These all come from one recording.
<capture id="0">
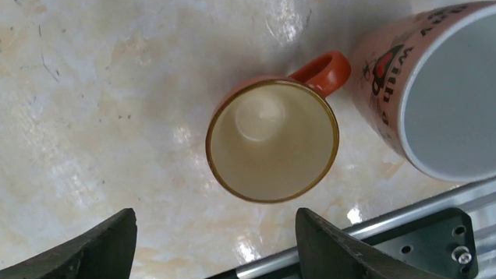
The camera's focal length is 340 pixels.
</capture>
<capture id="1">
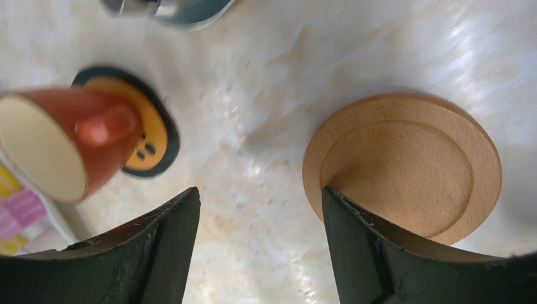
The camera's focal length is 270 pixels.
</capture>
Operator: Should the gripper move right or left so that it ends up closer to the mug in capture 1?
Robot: Left
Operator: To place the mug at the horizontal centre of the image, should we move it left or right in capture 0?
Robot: Left
